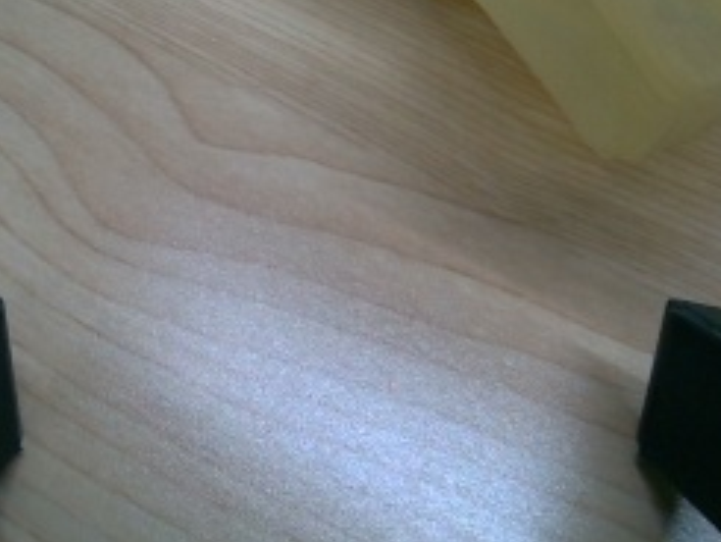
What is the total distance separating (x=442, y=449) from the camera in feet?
0.329

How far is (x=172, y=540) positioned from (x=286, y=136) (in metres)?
0.075

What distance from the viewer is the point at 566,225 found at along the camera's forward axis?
0.122 metres

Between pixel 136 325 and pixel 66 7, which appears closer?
pixel 136 325

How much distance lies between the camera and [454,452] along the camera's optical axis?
100mm

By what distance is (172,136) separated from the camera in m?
0.120

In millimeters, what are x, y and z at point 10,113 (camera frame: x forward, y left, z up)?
(118, 69, 31)

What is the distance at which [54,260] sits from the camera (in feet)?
0.346

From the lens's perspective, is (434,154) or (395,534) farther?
(434,154)

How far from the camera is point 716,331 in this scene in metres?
0.081

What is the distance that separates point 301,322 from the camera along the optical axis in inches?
4.19

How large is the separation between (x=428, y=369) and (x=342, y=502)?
2.5cm

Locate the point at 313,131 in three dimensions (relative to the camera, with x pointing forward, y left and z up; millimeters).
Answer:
(125, 10, 27)

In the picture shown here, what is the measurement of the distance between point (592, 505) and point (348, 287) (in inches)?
1.96

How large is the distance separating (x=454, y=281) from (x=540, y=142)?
3.6cm

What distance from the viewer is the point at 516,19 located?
0.410ft

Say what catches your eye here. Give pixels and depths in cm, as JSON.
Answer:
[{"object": "crumpled yellow plastic bag", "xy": [663, 22], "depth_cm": 10.9}]
